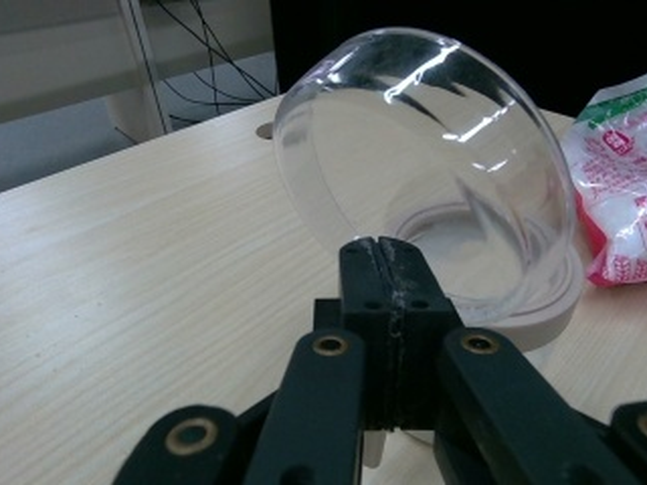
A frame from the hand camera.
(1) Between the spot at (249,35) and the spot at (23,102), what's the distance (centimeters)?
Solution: Approximately 78.2 centimeters.
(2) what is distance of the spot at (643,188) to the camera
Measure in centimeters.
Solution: Approximately 28.3 centimeters.
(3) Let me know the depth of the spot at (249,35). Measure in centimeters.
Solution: Approximately 164.8 centimeters.
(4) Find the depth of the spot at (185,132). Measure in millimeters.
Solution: Approximately 492 millimeters.
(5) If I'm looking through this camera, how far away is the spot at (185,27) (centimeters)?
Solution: Approximately 148.6 centimeters.
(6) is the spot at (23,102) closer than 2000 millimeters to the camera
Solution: Yes.
